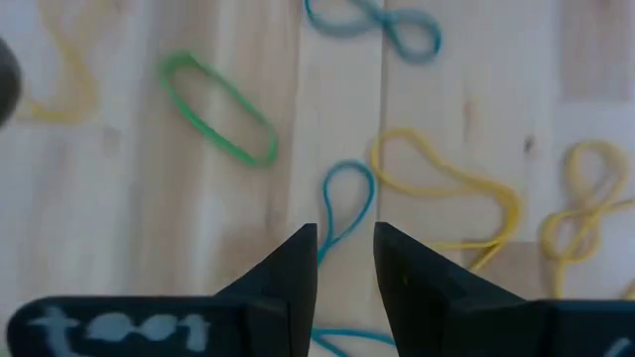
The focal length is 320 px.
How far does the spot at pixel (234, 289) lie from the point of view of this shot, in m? 0.066 metres
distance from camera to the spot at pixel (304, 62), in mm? 171 millimetres
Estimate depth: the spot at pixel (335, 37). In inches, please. 6.8 inches
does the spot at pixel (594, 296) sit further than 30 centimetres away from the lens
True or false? false
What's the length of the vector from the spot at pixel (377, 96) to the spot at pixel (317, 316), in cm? 11.5 centimetres
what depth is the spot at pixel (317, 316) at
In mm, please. 156 millimetres
